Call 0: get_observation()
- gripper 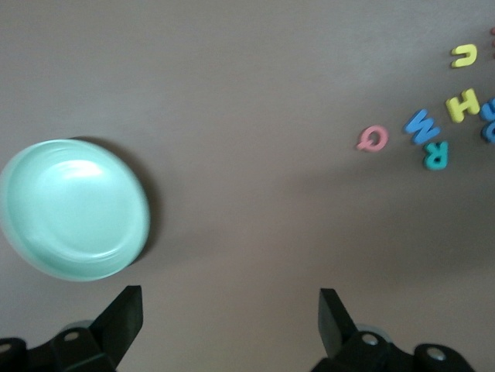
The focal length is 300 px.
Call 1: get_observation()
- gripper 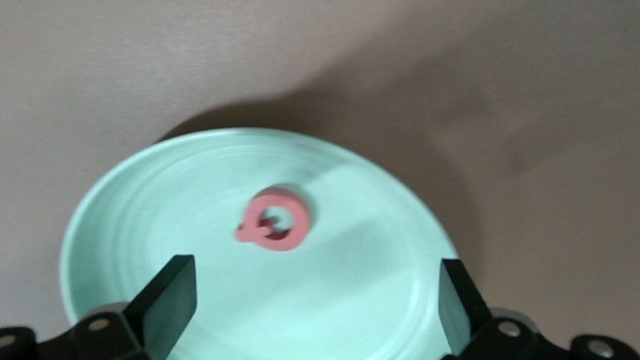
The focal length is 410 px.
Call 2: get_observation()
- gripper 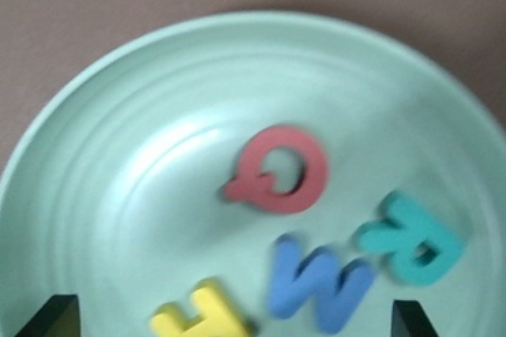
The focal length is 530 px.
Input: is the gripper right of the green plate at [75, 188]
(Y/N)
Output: Y
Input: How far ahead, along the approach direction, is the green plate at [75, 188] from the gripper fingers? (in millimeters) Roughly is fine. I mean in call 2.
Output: 40 mm
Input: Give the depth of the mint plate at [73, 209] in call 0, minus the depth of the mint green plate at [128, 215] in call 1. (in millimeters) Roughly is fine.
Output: 214 mm
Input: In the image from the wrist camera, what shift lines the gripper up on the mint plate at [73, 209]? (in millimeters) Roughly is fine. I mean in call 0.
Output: 240 mm to the left / 11 mm up
